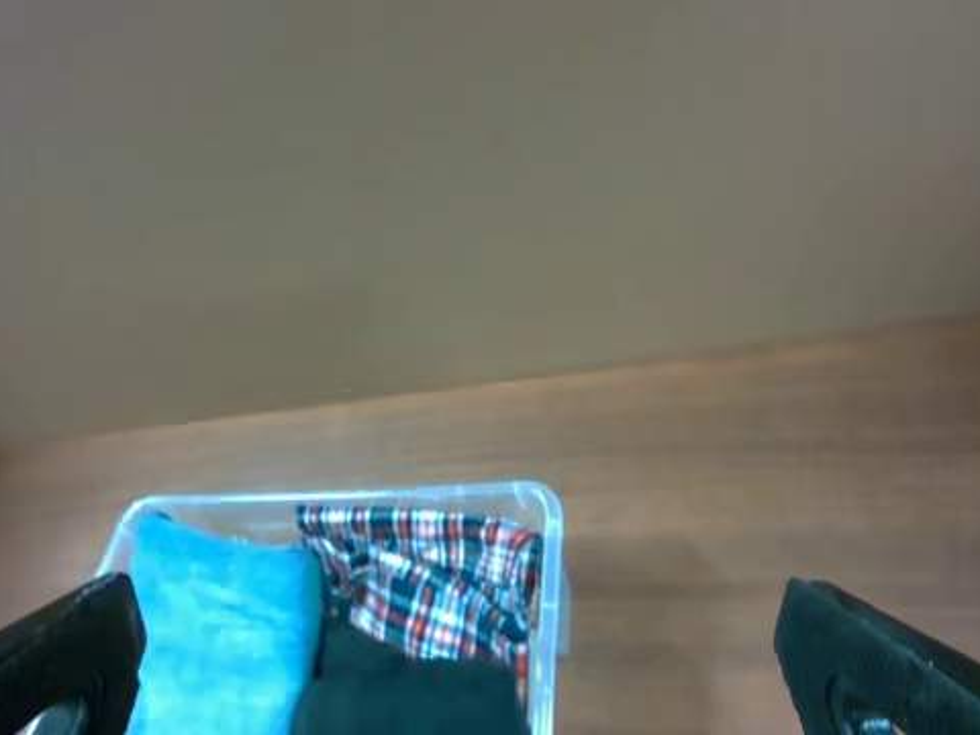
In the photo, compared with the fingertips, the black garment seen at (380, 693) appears lower.
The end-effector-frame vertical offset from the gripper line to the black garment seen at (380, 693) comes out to 27.1 centimetres down.
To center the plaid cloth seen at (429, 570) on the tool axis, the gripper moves 3.4 centimetres to the left and 25.1 centimetres down.
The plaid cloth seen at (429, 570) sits 38.4 centimetres from the gripper's fingertips.
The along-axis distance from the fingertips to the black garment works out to 20.5 centimetres.
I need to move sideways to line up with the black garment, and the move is 5.8 centimetres to the left.
